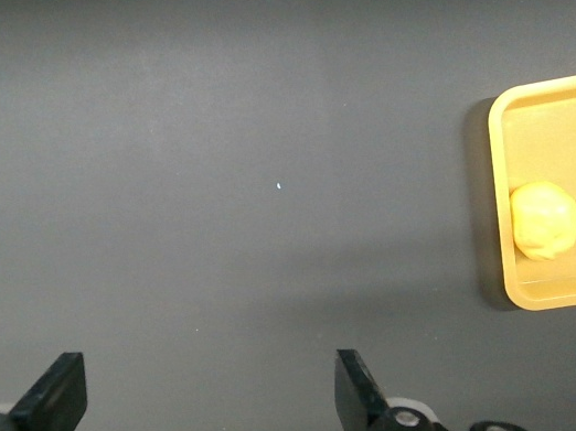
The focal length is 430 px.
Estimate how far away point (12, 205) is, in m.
0.549
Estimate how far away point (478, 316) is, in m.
0.534
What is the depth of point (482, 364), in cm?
54.1
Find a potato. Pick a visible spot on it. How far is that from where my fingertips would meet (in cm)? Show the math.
Where the fingertips would meet: pixel (211, 379), depth ~ 16.4 cm
Potato: pixel (544, 222), depth ~ 46.3 cm
Forward = object depth - fingertip depth = 46.3 - 16.4 = 29.9 cm
Right of the fingertips ~ 34.5 cm
Down from the fingertips ~ -5.7 cm
Total distance = sqrt(forward**2 + right**2 + down**2) = sqrt(29.9**2 + 34.5**2 + (-5.7)**2) = 46.0 cm
